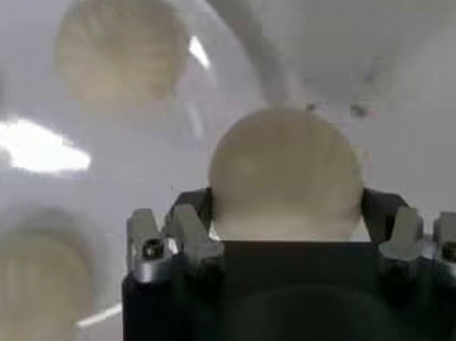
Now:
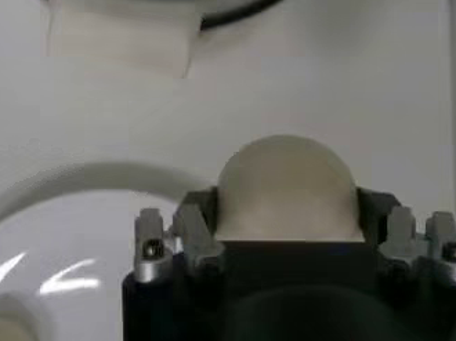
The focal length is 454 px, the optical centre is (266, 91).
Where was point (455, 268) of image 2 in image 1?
on the gripper
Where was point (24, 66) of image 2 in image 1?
out of view
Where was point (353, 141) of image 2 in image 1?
[396, 22]
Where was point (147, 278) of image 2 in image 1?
on the gripper
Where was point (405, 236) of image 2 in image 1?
on the gripper
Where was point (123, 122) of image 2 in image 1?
out of view
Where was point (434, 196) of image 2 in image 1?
out of view
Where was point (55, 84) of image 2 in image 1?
out of view
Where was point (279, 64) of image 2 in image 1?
out of view
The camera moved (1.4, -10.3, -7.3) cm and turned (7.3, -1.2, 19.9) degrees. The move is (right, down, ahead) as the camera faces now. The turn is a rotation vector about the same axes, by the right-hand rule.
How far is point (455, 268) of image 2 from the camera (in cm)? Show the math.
Match in image 1: it moves with the camera, so can't triangulate
Depth ≈ 14.7 cm
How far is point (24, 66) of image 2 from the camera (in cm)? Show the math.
Match in image 1: out of view, so can't triangulate
Depth ≈ 44.2 cm
